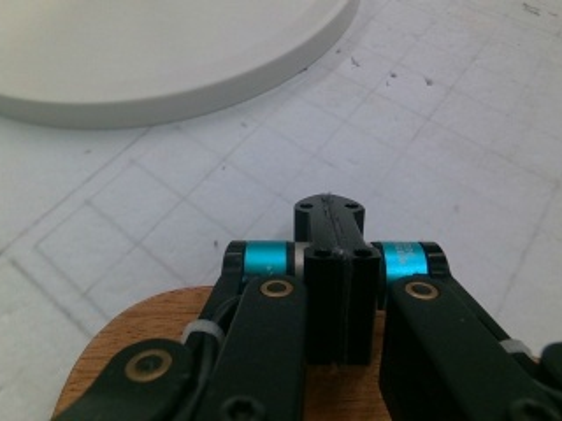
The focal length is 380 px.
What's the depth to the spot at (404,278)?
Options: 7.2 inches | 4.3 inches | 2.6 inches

2.6 inches

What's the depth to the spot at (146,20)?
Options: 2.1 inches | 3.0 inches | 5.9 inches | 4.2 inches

5.9 inches

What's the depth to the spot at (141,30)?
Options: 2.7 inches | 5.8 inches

5.8 inches

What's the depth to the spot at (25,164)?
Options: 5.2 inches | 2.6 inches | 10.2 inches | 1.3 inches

5.2 inches

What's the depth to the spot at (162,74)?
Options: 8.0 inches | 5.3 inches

5.3 inches

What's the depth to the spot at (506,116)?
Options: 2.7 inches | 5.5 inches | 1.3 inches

5.5 inches

